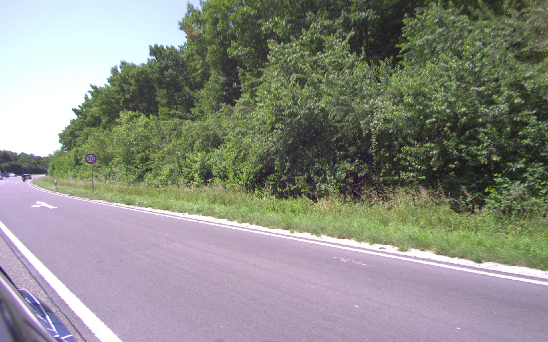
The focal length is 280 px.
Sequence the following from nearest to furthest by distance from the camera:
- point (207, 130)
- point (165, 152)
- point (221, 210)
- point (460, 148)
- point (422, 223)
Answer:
1. point (422, 223)
2. point (460, 148)
3. point (221, 210)
4. point (207, 130)
5. point (165, 152)

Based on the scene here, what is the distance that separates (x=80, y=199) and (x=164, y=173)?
204 inches

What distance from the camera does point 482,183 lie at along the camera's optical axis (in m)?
9.08

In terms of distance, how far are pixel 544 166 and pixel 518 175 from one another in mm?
595

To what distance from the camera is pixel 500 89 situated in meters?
8.97

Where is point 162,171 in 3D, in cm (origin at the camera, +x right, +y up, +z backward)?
(-794, -7, -2102)

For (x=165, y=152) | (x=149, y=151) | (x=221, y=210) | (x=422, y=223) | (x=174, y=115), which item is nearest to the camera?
(x=422, y=223)

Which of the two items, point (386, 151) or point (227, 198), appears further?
point (227, 198)

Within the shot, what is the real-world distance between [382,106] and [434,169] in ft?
11.1

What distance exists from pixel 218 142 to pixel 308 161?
8762mm

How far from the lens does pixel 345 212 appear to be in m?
8.47

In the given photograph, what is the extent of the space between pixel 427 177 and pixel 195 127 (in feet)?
48.2

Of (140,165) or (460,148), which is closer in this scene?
(460,148)

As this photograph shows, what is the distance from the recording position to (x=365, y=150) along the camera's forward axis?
37.9ft

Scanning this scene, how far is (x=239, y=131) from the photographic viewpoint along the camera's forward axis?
17.6m

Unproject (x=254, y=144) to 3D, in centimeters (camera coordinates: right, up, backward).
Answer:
(-86, 137, -1583)

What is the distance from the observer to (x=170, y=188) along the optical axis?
638 inches

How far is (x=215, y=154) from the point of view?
17205 millimetres

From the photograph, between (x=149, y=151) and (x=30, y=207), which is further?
(x=149, y=151)

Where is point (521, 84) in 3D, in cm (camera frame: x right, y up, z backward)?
(753, 250, -853)

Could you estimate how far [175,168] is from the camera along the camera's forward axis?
1886 cm

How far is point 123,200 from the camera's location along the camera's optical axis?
1513cm

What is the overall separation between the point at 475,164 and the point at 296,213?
18.6 feet
